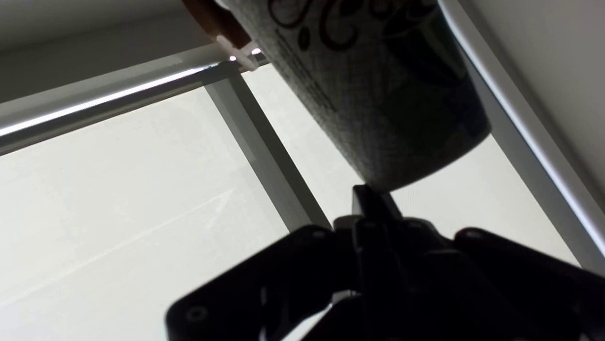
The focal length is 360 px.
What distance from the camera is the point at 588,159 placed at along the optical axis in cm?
120.7

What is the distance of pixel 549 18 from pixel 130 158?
117.2 centimetres

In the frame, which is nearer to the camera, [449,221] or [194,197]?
[194,197]

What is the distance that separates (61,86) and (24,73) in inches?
2.61

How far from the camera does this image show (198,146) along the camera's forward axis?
0.885m

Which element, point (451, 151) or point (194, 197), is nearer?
point (451, 151)

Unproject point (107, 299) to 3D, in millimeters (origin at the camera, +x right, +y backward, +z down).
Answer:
(-394, -732, 260)

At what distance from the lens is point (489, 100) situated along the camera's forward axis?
126.1cm

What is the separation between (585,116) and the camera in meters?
1.114

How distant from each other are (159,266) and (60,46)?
1.620 feet

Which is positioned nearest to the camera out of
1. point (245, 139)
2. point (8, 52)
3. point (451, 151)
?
point (451, 151)

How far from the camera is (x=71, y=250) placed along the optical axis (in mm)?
735

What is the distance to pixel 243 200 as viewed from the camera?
34.90 inches

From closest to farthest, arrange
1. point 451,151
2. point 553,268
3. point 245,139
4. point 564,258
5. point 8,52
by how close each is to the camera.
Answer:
point 553,268 < point 451,151 < point 8,52 < point 245,139 < point 564,258

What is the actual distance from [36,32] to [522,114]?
1366 mm

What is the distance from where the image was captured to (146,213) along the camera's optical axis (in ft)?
2.632

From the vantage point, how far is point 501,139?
48.47 inches

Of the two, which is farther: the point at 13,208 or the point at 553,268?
the point at 13,208

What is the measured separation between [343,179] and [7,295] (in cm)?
77.5

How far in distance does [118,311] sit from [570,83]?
53.04 inches

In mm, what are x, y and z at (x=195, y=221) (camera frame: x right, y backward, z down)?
(-246, -833, 116)

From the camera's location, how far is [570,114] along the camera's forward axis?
3.795 feet

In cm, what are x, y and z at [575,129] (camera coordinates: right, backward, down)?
(88.8, -117.4, -13.4)
